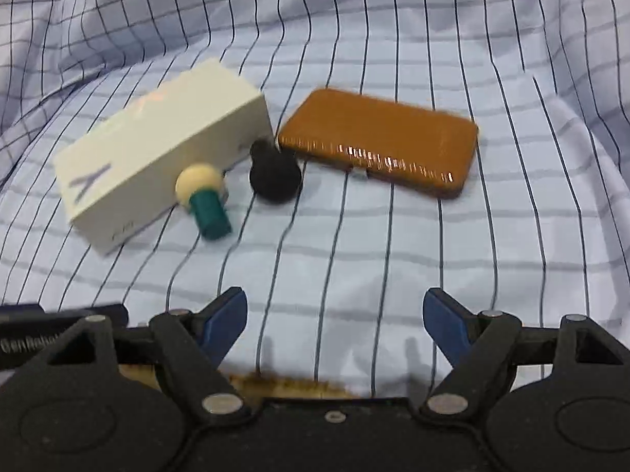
How far is the white phone box at <158, 150> from the brown leather case at <379, 143>? A rough figure will do. Answer: 16 cm
I'm curious how wide the black puff at <274, 171> is. A rough figure will do. Answer: 4 cm
how far away is the black puff at <274, 171> from the camera in this shot
A rough figure will do. Answer: 27 cm
Work out how far the white phone box at <158, 150> is from the camera's viewpoint. A rough figure will do. Answer: 26 cm
